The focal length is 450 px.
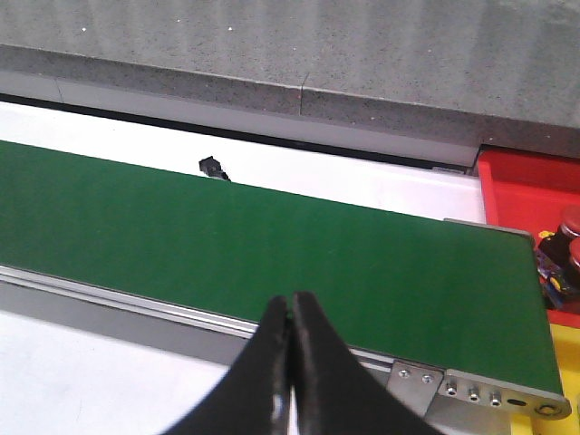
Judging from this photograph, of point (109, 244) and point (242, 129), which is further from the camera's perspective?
point (242, 129)

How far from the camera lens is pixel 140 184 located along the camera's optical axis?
43.4 centimetres

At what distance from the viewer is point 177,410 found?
0.345 metres

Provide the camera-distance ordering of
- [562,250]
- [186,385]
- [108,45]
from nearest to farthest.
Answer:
[186,385], [562,250], [108,45]

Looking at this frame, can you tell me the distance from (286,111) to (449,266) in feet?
0.955

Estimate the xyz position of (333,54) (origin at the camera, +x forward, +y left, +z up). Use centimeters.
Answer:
(60.7, -6.3, 20.6)

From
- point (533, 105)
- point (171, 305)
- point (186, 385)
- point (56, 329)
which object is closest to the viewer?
point (171, 305)

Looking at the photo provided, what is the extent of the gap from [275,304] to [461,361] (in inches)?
9.74

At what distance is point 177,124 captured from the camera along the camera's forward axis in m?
0.635

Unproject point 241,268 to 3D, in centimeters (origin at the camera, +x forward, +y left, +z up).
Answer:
(35.9, 3.7, -5.0)

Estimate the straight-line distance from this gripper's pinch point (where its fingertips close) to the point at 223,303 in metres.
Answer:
0.227

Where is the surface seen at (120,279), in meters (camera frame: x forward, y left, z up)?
(0.348, 0.129, -0.056)

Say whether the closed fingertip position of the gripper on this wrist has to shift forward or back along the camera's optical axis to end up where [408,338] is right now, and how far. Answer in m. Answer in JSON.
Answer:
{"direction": "forward", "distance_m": 0.200}

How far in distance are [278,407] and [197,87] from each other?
0.549m

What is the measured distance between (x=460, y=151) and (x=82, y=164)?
0.437 meters

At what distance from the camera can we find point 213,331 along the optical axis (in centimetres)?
33.7

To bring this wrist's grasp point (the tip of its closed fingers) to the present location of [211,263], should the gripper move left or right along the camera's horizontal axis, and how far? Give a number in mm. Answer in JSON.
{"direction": "left", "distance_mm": 64}

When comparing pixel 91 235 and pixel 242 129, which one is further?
pixel 242 129

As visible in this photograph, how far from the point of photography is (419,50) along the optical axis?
2.055 ft

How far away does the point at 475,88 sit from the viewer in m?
0.547

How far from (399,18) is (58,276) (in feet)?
2.028

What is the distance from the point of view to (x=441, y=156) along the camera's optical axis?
0.571m

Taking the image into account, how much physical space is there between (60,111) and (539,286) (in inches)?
25.57

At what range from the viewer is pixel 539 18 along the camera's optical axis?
2.405ft

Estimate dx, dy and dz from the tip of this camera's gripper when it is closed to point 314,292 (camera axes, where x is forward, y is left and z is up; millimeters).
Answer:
(227, -18, -34)

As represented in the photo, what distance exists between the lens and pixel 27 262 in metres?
0.360

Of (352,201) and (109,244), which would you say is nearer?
(109,244)
